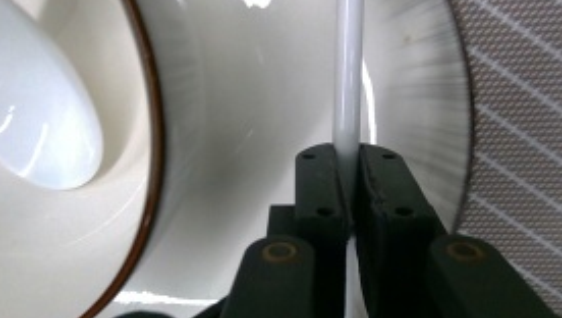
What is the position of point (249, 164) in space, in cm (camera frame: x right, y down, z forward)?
(-1.0, 0.2, 15.4)

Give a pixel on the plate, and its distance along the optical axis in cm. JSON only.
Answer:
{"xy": [420, 62], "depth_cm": 13.4}

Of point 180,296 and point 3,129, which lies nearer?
point 3,129

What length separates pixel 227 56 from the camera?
143 millimetres

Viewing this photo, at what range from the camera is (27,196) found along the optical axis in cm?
14.7

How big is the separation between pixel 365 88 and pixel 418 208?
0.221 ft

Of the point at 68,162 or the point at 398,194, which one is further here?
the point at 68,162

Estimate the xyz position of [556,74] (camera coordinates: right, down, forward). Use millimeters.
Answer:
(86, -26, 131)

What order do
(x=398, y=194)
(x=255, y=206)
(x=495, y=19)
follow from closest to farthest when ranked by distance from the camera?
1. (x=398, y=194)
2. (x=495, y=19)
3. (x=255, y=206)

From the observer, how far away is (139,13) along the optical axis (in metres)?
0.08

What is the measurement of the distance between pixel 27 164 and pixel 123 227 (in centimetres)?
3.8

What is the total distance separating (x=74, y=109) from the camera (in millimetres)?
134

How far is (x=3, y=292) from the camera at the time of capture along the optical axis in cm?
12.2

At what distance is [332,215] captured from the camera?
0.254 feet

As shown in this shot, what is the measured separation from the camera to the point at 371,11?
13.4 centimetres

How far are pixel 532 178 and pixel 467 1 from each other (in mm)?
62

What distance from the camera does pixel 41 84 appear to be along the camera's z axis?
131 millimetres

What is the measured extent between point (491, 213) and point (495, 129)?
0.097ft
